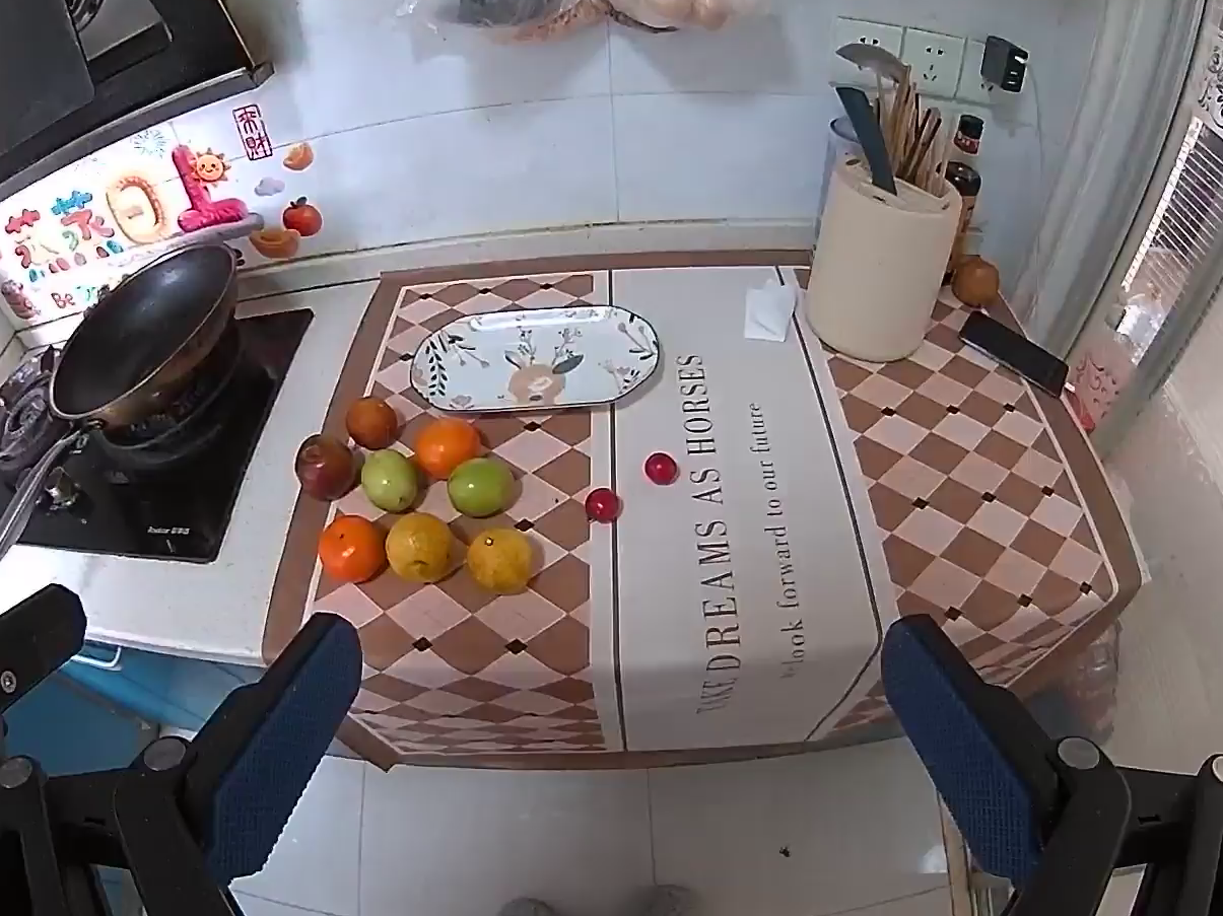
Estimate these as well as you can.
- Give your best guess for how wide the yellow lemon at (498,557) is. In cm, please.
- 5.7 cm
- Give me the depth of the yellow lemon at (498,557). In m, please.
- 0.511 m
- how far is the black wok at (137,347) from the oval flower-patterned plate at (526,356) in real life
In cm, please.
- 57.6 cm
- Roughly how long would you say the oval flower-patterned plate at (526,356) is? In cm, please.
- 28.6 cm
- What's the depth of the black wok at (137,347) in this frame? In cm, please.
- 68.9 cm
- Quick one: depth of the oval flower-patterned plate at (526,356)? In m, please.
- 0.724 m
